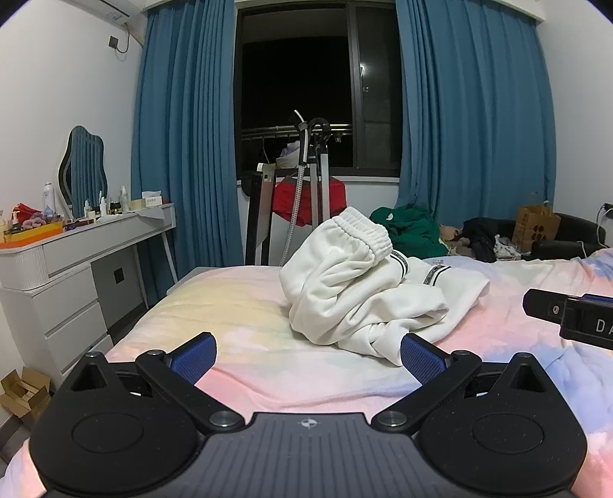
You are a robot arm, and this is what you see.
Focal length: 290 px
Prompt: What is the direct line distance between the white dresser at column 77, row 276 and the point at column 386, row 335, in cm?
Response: Roughly 122 cm

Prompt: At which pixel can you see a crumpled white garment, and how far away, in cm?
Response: column 364, row 291, 39 cm

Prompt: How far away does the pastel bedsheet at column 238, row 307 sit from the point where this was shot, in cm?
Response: Roughly 51 cm

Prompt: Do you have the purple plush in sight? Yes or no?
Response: No

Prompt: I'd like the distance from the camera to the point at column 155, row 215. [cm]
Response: Roughly 152 cm

